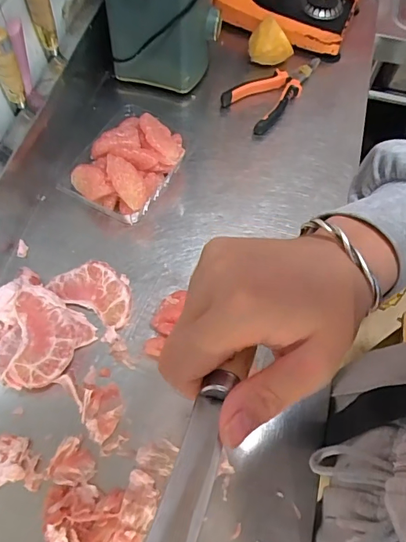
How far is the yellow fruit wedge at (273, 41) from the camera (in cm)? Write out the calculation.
Endpoints: (259, 23), (285, 60)
Actual size ≈ 7.6 cm
Size in the image = sqrt((285 - 259)^2 + (60 - 23)^2) = 45 px
Focal length ≈ 430 px
Depth = focal length * actual size / size in the image = 430 * 7.6 / 45 = 72.6 cm
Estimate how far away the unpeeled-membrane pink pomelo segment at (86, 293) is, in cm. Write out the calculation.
Endpoints: (55, 277), (119, 337)
Actual size ≈ 10.7 cm
Size in the image = sqrt((119 - 55)^2 + (337 - 277)^2) = 88 px
Depth = focal length * actual size / size in the image = 430 * 10.7 / 88 = 52.3 cm
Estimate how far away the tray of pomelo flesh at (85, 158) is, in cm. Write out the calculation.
Endpoints: (143, 108), (73, 196)
Actual size ≈ 15.3 cm
Size in the image = sqrt((143 - 73)^2 + (196 - 108)^2) = 112 px
Depth = focal length * actual size / size in the image = 430 * 15.3 / 112 = 58.7 cm
